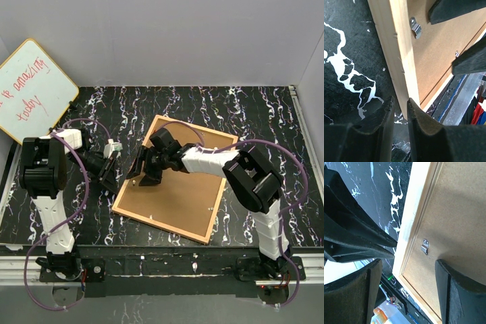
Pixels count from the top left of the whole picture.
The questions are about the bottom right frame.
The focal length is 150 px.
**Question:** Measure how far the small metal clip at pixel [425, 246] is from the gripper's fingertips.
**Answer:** Around 24 mm

